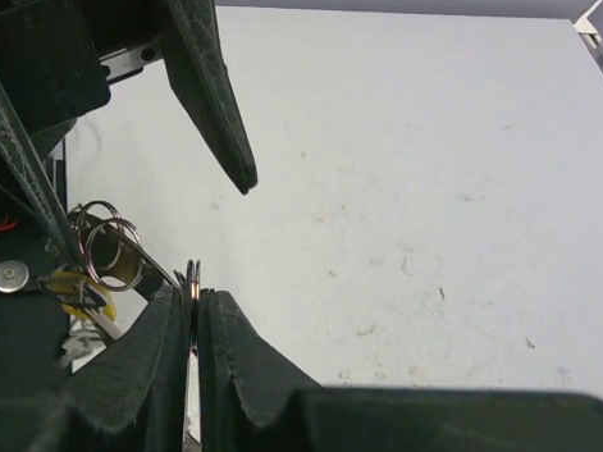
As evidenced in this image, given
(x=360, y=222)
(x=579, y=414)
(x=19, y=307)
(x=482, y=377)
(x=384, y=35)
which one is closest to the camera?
(x=579, y=414)

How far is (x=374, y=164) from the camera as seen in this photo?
620mm

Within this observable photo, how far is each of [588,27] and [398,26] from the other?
0.32 meters

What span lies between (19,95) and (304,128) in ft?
1.44

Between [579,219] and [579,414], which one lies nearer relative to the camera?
[579,414]

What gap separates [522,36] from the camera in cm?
82.2

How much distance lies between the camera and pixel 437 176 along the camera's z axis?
639 mm

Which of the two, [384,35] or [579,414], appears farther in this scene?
[384,35]

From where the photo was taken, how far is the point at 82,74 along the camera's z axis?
0.20 metres

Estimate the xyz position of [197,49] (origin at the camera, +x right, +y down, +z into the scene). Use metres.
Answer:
(-0.032, -0.055, 0.171)

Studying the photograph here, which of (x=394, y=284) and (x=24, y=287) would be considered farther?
(x=394, y=284)

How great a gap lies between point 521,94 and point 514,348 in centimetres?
35.2

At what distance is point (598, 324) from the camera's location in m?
0.60

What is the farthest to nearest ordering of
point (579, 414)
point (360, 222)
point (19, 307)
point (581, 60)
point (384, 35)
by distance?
point (581, 60) > point (384, 35) > point (360, 222) > point (19, 307) > point (579, 414)

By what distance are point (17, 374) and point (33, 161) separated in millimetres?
308

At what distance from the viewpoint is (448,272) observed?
578 millimetres

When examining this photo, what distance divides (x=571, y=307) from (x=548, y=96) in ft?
0.98

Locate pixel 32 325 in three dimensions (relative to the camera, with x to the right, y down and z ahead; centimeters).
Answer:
(-21.5, 8.0, 41.5)

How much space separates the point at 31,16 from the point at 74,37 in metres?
0.02

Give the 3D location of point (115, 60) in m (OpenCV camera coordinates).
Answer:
(-0.073, -0.065, 0.210)

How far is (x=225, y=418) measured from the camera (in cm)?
8.0

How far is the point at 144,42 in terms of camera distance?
0.21 meters

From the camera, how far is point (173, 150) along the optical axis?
548 mm
